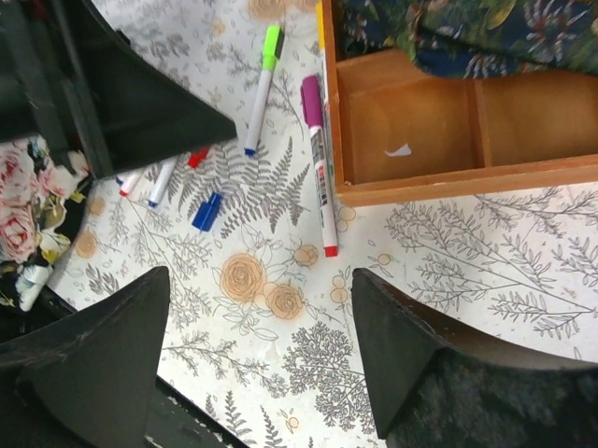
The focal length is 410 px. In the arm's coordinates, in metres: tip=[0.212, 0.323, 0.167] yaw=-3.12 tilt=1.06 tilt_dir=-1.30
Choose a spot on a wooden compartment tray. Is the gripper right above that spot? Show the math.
Wooden compartment tray: at (554, 126)
Going straight down, the gripper lands at: (350, 277)
Offset right in the image: about 0.132 m
Offset up in the image: about 0.096 m
Image right, in the arm's axes = (cos(yaw), sin(yaw)) = (cos(-3.12), sin(-3.12)) = (-1.000, -0.022)
Image up, in the arm's axes = (-sin(yaw), cos(yaw)) = (0.022, -1.000)
Move = offset right * image right + offset up * image up = 0.132 * (-1.000, -0.022) + 0.096 * (0.022, -1.000) = (-0.130, -0.099) m
Goal = tip + move = (0.212, 0.323) + (-0.130, -0.099) = (0.082, 0.224) m
Distance to move = sqrt((-0.130)^2 + (-0.099)^2) = 0.163 m
Lined up (within 0.02 m)? 0.163 >= 0.02, so no
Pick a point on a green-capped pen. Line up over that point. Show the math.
Green-capped pen: at (274, 41)
Going straight down, the gripper lands at: (350, 277)
Offset right in the image: about -0.054 m
Offset up in the image: about 0.190 m
Image right, in the arm's axes = (cos(yaw), sin(yaw)) = (cos(-3.12), sin(-3.12)) = (-1.000, -0.022)
Image up, in the arm's axes = (-sin(yaw), cos(yaw)) = (0.022, -1.000)
Move = offset right * image right + offset up * image up = -0.054 * (-1.000, -0.022) + 0.190 * (0.022, -1.000) = (0.058, -0.189) m
Goal = tip + move = (0.212, 0.323) + (0.058, -0.189) = (0.270, 0.134) m
Distance to move = sqrt(0.058^2 + (-0.189)^2) = 0.198 m
Lined up before moving (within 0.02 m)? 0.198 >= 0.02, so no
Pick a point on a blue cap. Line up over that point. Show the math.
Blue cap: at (207, 210)
Going straight down, the gripper lands at: (350, 277)
Offset right in the image: about -0.114 m
Offset up in the image: about 0.055 m
Image right, in the arm's axes = (cos(yaw), sin(yaw)) = (cos(-3.12), sin(-3.12)) = (-1.000, -0.022)
Image up, in the arm's axes = (-sin(yaw), cos(yaw)) = (0.022, -1.000)
Move = offset right * image right + offset up * image up = -0.114 * (-1.000, -0.022) + 0.055 * (0.022, -1.000) = (0.115, -0.052) m
Goal = tip + move = (0.212, 0.323) + (0.115, -0.052) = (0.327, 0.271) m
Distance to move = sqrt(0.115^2 + (-0.052)^2) = 0.126 m
Lined up before moving (within 0.02 m)? 0.126 >= 0.02, so no
